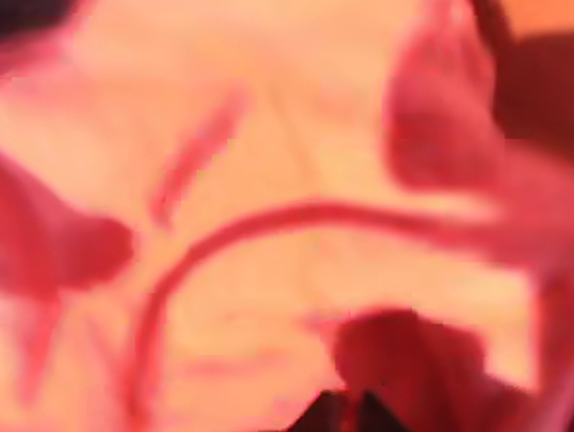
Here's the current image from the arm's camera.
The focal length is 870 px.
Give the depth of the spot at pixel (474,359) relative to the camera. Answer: Close to 6 in.
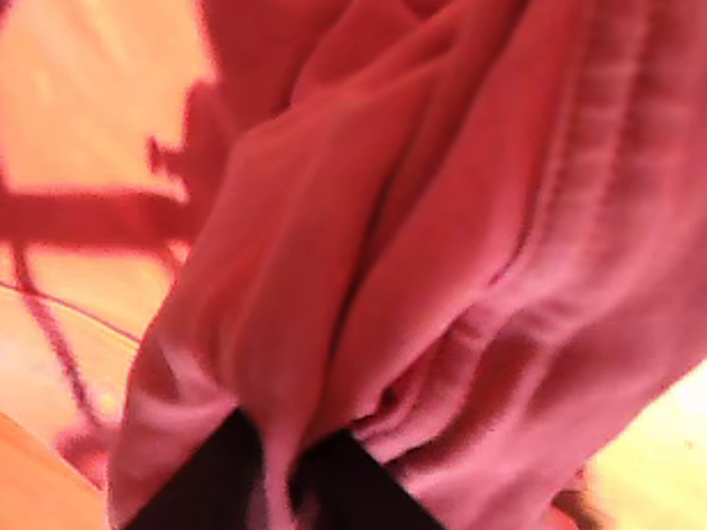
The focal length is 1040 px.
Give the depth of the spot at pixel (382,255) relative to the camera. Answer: Close to 5 in.
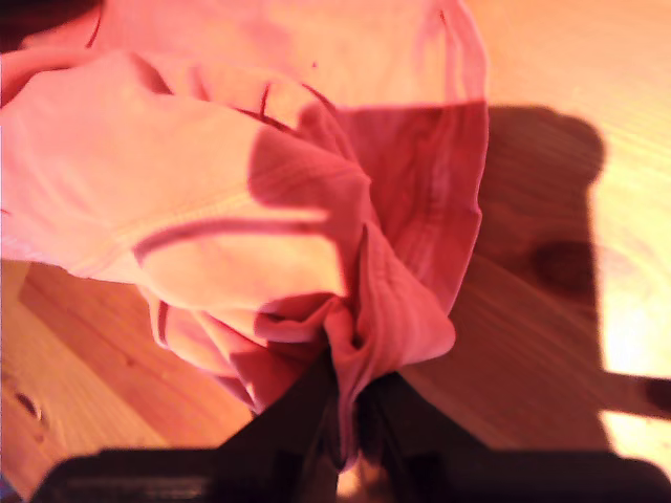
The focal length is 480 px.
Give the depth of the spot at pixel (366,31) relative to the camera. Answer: Close to 7 in.
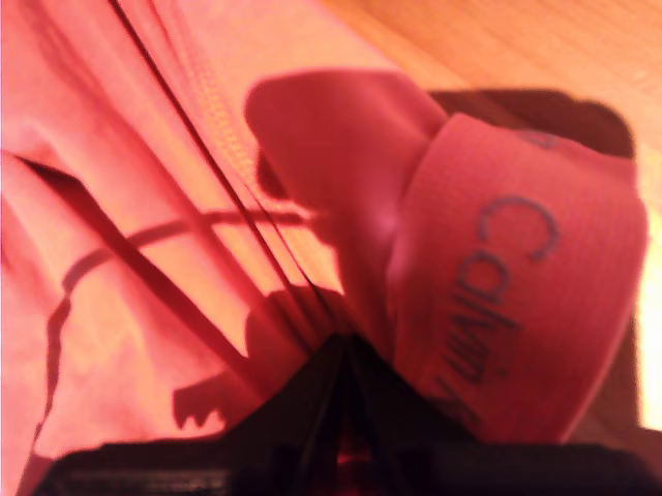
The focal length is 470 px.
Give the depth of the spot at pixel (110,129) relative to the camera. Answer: Close to 6 in.
